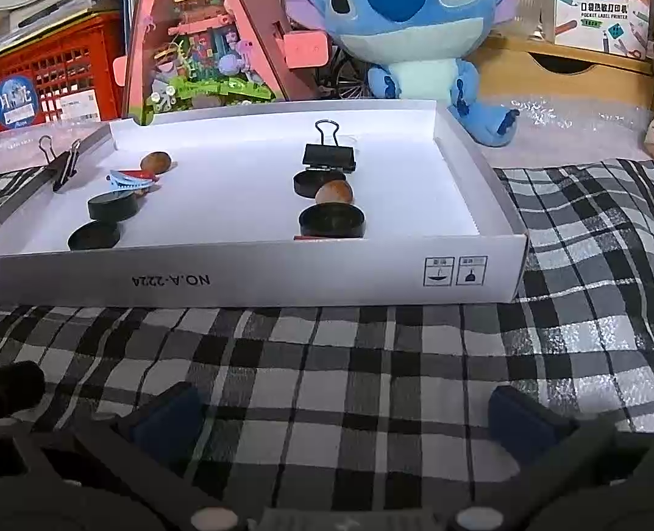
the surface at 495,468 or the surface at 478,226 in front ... surface at 495,468
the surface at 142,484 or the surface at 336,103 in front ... surface at 142,484
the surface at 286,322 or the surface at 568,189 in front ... surface at 286,322
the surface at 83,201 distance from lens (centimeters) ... 29.6
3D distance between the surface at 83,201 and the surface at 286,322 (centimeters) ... 20.7
